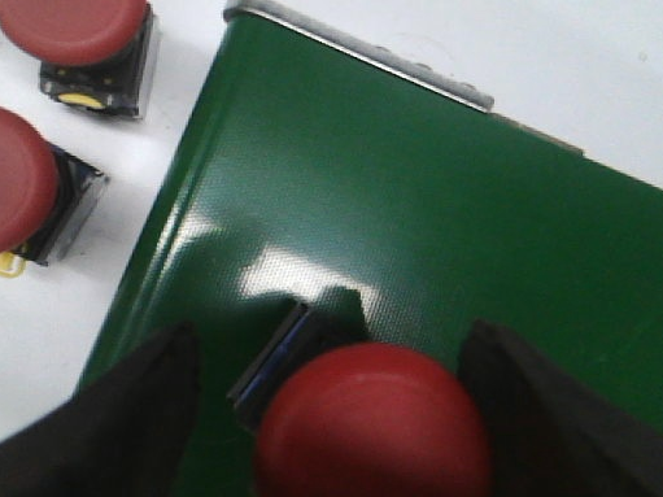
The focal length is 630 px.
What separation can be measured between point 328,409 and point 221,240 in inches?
3.16

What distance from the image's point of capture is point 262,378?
0.486 ft

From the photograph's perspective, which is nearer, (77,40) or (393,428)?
(393,428)

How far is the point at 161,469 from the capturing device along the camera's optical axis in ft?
0.338

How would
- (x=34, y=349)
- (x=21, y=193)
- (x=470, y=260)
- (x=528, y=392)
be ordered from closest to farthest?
(x=528, y=392) < (x=21, y=193) < (x=470, y=260) < (x=34, y=349)

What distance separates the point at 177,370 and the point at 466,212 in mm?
101

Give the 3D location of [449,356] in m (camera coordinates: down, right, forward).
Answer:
(0.030, 0.033, 0.180)

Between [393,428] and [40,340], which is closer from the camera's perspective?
[393,428]

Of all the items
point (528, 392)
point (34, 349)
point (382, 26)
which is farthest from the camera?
point (382, 26)

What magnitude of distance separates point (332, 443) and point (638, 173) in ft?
0.732

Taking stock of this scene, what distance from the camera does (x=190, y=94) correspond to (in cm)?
23.5

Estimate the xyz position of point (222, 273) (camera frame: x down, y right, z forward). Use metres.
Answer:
(0.006, -0.029, 0.169)

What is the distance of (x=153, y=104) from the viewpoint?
9.15 inches

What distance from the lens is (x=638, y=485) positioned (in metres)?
0.071

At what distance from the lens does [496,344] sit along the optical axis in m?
0.110

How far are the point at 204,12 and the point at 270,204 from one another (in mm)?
105

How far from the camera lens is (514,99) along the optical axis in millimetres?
259

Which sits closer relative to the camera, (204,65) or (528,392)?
(528,392)

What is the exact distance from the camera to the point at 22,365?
221 mm

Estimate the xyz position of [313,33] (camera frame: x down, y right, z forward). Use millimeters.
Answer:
(-59, -5, 173)

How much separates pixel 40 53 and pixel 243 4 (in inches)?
2.11

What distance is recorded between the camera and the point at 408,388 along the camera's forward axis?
0.101m

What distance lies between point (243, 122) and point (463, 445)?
105 millimetres
